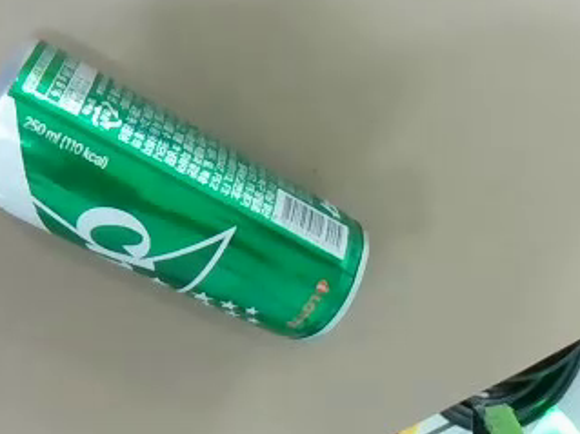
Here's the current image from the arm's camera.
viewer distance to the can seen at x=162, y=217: 178 mm
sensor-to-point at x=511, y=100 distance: 275 mm
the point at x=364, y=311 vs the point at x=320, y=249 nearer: The point at x=320, y=249
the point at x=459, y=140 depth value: 271 mm
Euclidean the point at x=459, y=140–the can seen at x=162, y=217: 145 mm
